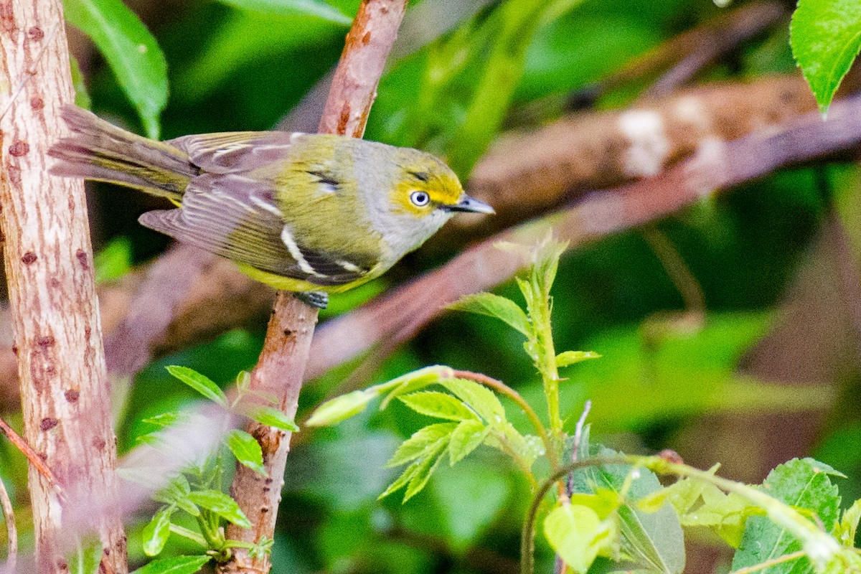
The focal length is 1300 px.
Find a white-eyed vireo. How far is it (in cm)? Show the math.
Position in the image: (275, 199)
Edges: (52, 154), (489, 209)
Size in pixels = √((489 - 52)² + (209 - 154)²) = 440 px
Physical size ≈ 11.5 cm
Distance from the camera = focal length × physical size / size in pixels = 1300 × 11.5 / 440 = 34.0 cm
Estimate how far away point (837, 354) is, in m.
0.46
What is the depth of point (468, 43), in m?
0.41
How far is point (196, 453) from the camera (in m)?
0.23
